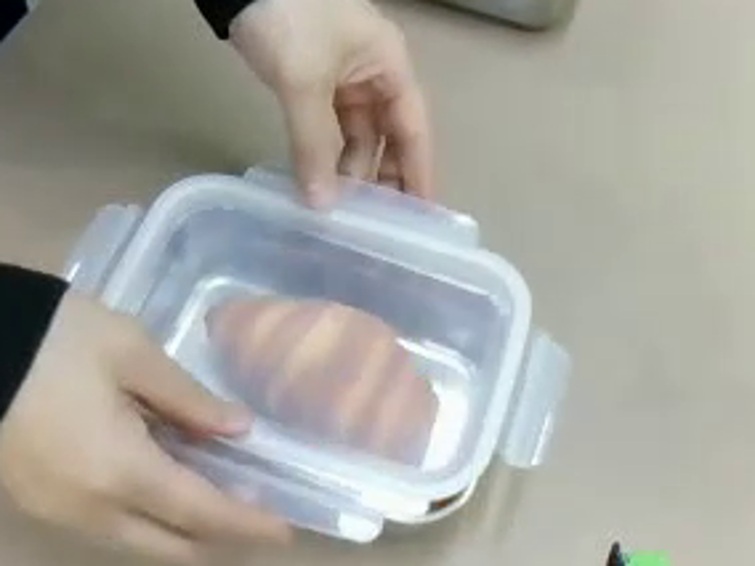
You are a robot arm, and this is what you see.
Question: How far does the croissant near (323, 368) extend at its longest? No need to be exact. Write numbers in words.
Answer: one hundred twelve millimetres

Question: How far is the croissant near (323, 368) to the container near (221, 240)? No need to be exact. Write numbers in words.
Answer: ninety-four millimetres

